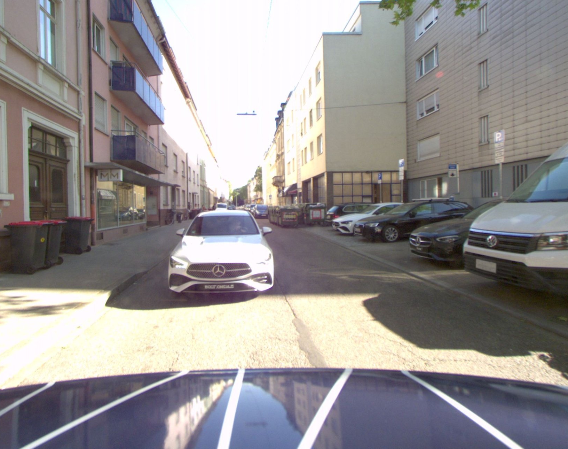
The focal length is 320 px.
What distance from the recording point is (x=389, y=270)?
8241 mm

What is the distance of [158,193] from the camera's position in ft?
62.2

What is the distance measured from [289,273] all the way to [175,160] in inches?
795

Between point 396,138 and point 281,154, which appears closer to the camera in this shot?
point 396,138

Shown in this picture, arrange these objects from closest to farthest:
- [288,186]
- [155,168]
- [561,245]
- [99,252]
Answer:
[561,245] < [99,252] < [155,168] < [288,186]

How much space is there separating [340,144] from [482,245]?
1916 cm

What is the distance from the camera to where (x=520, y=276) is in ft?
15.7

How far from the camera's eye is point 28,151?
710 centimetres

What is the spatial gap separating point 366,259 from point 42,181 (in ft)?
30.4

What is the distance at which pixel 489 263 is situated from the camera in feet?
17.0

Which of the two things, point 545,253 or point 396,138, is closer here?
point 545,253

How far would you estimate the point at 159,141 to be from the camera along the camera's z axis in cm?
1885

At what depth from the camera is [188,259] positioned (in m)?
5.10

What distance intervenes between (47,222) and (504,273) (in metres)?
9.97

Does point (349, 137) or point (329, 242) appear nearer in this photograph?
point (329, 242)

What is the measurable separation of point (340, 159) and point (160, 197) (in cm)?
1301

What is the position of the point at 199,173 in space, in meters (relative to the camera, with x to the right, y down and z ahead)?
(-11.25, -6.73, 40.27)

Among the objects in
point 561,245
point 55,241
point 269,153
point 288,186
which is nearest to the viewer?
point 561,245

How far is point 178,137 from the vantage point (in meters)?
25.5

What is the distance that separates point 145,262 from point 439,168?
18.7 m

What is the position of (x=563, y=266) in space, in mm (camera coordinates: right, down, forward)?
(3323, 500, 4365)

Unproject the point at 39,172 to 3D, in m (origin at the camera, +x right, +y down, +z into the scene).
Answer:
(-6.46, -1.35, 7.51)

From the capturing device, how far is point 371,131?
23837 millimetres
